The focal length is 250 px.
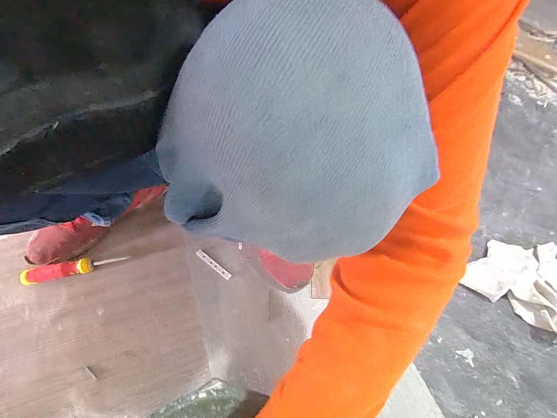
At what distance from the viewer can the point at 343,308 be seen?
0.714 feet

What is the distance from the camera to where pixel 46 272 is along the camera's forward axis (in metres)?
0.45

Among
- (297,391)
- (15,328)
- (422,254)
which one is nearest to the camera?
(422,254)

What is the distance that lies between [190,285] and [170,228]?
131 millimetres

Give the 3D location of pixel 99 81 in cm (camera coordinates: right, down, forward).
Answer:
(-7.6, -5.4, 10.8)

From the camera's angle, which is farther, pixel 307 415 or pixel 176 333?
pixel 176 333

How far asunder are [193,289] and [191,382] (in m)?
0.14

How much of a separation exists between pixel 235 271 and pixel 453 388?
393 mm

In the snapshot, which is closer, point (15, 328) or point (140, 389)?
point (140, 389)

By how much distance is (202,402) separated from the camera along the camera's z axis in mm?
287

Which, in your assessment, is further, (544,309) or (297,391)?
(544,309)

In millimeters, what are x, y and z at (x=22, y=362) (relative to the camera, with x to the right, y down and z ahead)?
(-393, 237, 392)

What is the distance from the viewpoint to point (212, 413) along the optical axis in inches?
11.43

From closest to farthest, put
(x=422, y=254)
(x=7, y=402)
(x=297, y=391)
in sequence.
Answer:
(x=422, y=254)
(x=297, y=391)
(x=7, y=402)

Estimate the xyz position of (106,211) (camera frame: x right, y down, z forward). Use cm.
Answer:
(-29.5, 0.4, 43.7)

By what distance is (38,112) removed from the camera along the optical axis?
0.355 feet

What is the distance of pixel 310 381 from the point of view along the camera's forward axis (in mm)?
213

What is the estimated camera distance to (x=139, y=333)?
16.50 inches

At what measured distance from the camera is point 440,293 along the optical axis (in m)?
0.19

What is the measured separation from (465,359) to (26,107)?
57.8 centimetres

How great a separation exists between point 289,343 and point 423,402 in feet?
0.69

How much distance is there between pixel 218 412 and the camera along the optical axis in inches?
11.51

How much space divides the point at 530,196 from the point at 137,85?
82.0cm
